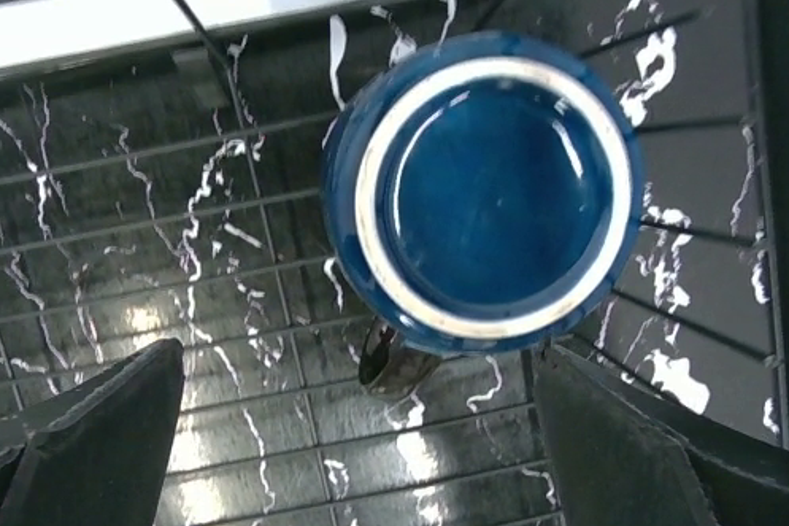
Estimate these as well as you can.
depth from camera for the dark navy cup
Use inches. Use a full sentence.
The dark navy cup lies at roughly 6.2 in from the camera.
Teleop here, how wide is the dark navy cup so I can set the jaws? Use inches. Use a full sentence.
To grasp the dark navy cup, the gripper must open about 3.2 in.
